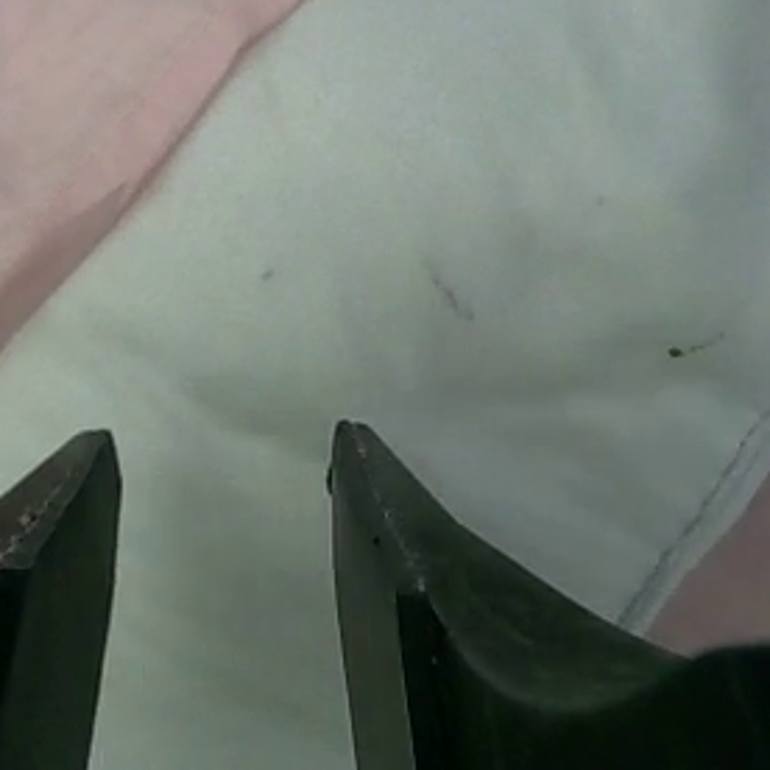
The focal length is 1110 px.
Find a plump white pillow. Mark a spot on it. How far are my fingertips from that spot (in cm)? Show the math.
Where the fingertips would meet: pixel (223, 452), depth ≈ 14.9 cm
Plump white pillow: pixel (556, 202), depth ≈ 15.7 cm
Ahead = object depth - fingertip depth = 15.7 - 14.9 = 0.8 cm
Right of the fingertips ≈ 4.7 cm
Down from the fingertips ≈ -3.4 cm
Total distance = √(ahead² + right² + down²) = √(0.8² + 4.7² + (-3.4)²) = 5.9 cm
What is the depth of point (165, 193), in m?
0.172
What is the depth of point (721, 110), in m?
0.155
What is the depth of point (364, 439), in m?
0.137
